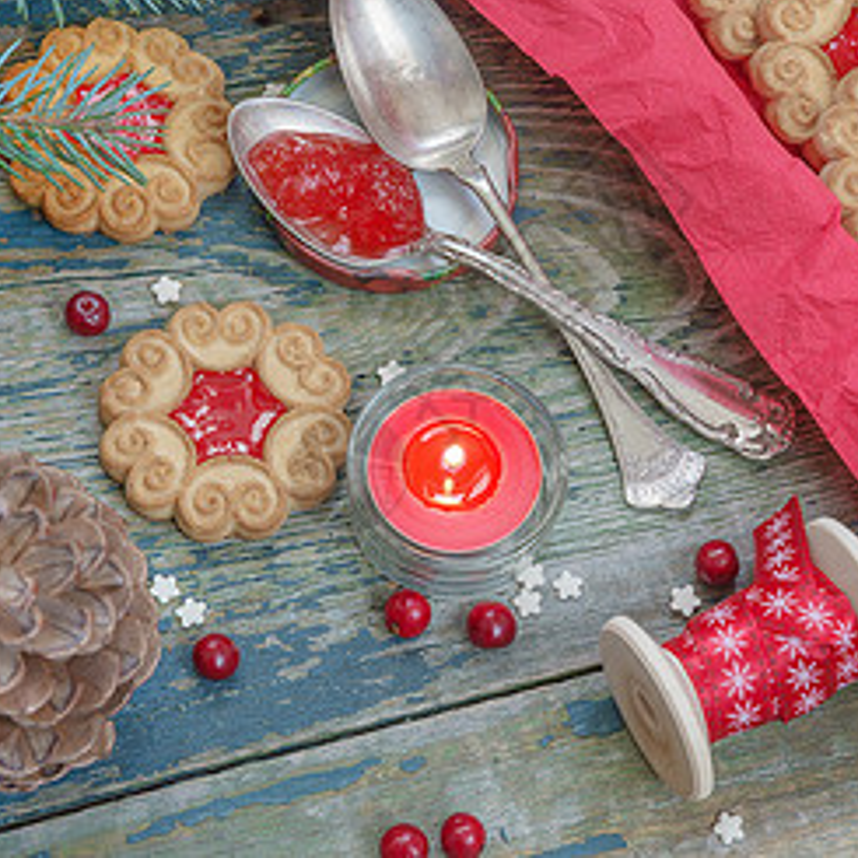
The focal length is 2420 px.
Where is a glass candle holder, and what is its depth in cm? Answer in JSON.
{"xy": [453, 478], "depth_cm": 53.5}
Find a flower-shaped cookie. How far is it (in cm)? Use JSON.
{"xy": [225, 421], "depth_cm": 53.8}
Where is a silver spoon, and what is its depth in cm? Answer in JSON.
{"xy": [593, 330], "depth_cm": 54.6}
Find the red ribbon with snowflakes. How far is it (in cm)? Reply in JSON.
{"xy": [772, 639], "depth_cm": 51.2}
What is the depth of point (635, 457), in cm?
55.0
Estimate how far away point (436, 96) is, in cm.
54.4
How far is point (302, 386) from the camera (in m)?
0.540
